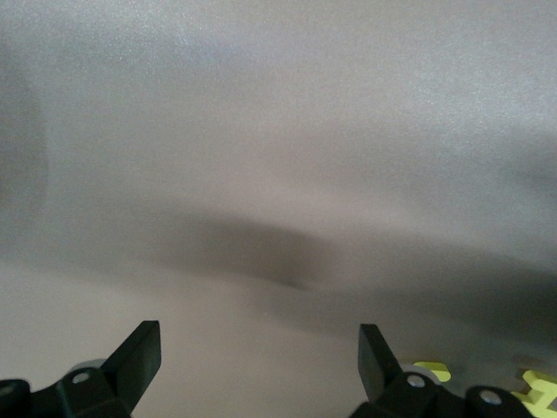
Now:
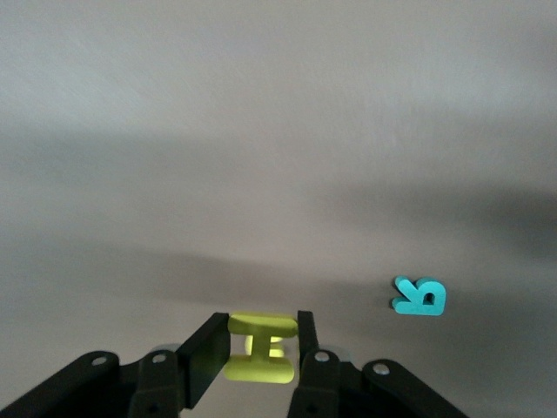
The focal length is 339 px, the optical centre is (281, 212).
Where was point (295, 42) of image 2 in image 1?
out of view
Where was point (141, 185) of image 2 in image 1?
[337, 203]
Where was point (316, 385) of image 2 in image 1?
on the gripper
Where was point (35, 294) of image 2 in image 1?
[187, 302]
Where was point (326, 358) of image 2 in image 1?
on the gripper
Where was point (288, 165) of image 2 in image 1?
[517, 204]
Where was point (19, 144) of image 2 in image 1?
[200, 138]
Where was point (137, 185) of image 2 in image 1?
[333, 203]
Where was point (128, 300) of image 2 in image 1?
[290, 321]
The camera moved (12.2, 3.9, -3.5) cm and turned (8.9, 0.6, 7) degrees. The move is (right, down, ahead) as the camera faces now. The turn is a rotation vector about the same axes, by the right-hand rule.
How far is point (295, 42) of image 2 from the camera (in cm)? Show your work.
Same point in image 1: out of view, so can't triangulate
Depth ~ 20.4 cm
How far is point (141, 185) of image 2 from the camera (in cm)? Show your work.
Same point in image 1: (337, 203)
Lens distortion: small
With the camera's turn undone = (337, 203) rotated by (-8.9, -0.6, -7) degrees = (335, 249)
Disparity in x = 335 - 141 = 194 px
Pixels from centre = 335 - 281 = 54 px
Depth = (focal length * move right - pixels from centre * move ahead) / disparity = (339 * 12.2 - 54 * (-3.5)) / 194 = (4135.8 - (-189)) / 194 = 4324.8 / 194 = 22.3 cm
